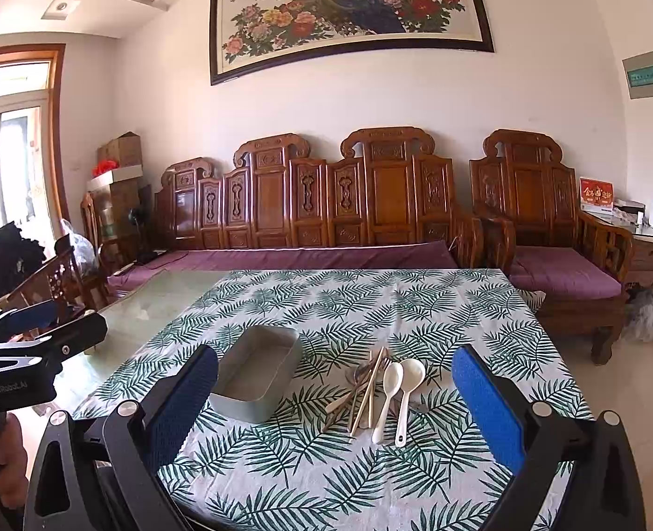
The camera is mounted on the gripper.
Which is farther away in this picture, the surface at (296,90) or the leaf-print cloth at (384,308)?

the surface at (296,90)

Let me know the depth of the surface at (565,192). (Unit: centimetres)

approx. 116.7 centimetres

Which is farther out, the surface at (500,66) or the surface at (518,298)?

the surface at (500,66)

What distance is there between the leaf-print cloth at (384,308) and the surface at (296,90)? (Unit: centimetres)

approx. 142.4 centimetres

